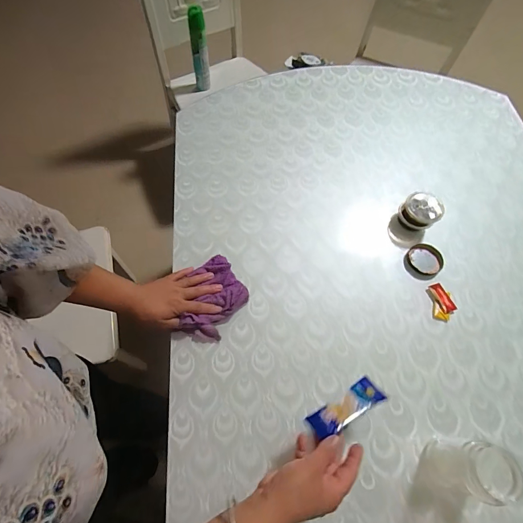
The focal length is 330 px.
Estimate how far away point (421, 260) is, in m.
0.630
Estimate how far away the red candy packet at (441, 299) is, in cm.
60.3
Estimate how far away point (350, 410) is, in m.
0.448
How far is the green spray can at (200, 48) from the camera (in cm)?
125.0
